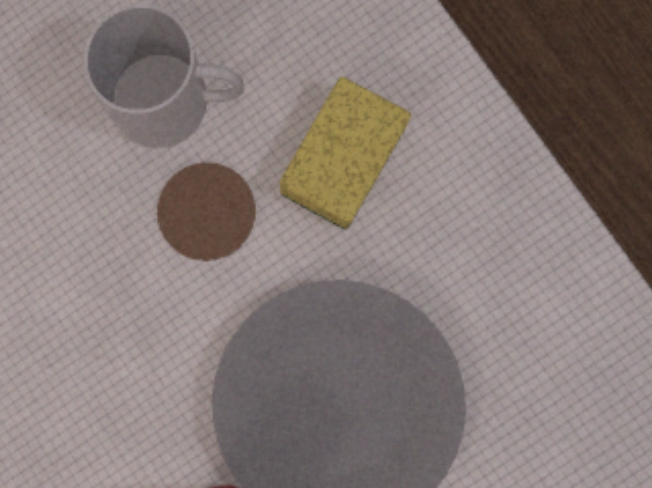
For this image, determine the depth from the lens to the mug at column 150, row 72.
690 millimeters

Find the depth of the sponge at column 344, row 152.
649 millimeters

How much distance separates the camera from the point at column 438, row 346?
641 millimeters

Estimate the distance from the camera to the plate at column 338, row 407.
646 millimeters

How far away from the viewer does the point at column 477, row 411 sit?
655 millimeters

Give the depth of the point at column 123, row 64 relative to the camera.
679 millimeters

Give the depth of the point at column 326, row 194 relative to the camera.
642 millimeters

